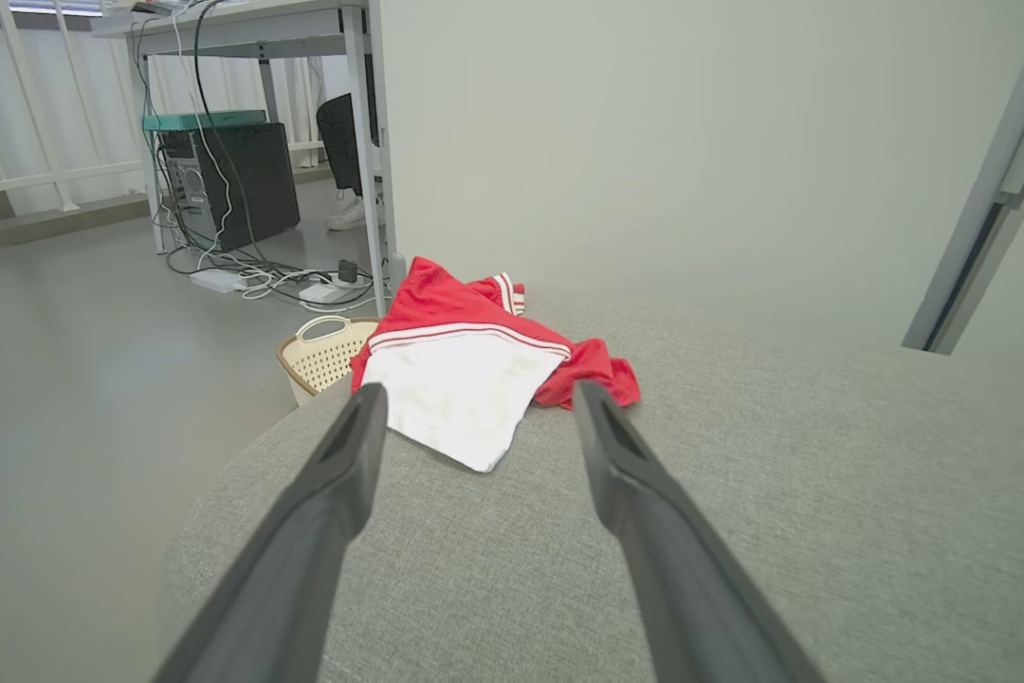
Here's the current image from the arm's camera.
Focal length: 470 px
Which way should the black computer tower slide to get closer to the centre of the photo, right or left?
right
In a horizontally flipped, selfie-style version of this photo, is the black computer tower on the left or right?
right
